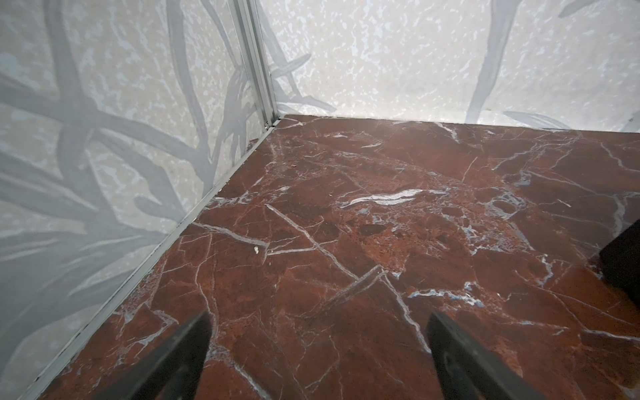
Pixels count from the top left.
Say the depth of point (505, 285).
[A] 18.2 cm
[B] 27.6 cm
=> A
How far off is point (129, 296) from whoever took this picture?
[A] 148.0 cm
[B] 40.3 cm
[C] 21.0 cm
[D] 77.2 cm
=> C
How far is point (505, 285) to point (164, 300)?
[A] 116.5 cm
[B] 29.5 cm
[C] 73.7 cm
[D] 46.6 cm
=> B
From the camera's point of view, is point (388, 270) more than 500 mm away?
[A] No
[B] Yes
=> A
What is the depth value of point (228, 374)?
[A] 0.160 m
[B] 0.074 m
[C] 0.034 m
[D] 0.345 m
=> A
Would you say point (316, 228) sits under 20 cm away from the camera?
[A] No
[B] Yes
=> A
